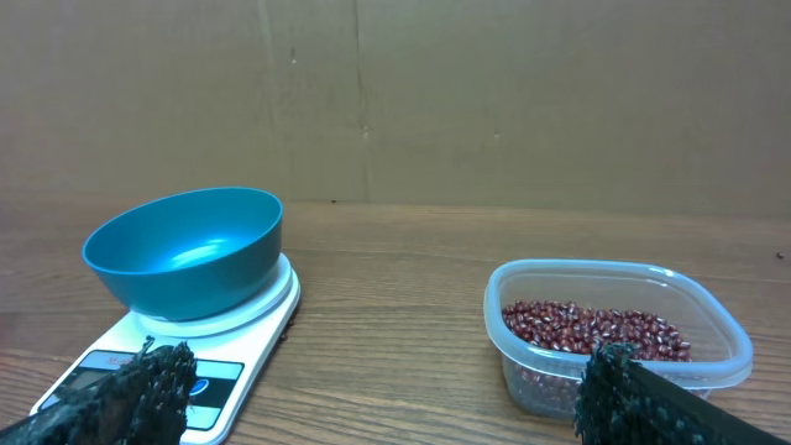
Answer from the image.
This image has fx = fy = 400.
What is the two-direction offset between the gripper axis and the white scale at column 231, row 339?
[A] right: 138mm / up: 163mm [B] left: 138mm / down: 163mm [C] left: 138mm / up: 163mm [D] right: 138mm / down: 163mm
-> [B]
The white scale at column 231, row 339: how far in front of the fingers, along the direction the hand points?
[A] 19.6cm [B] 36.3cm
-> [A]
